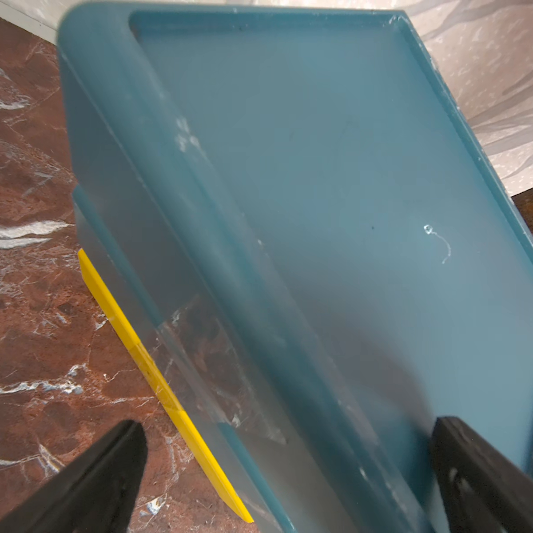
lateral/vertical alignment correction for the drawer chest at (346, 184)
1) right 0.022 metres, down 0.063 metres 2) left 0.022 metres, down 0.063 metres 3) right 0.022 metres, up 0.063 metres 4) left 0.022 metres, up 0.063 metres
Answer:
3
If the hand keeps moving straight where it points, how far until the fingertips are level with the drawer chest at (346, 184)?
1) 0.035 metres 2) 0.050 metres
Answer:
2
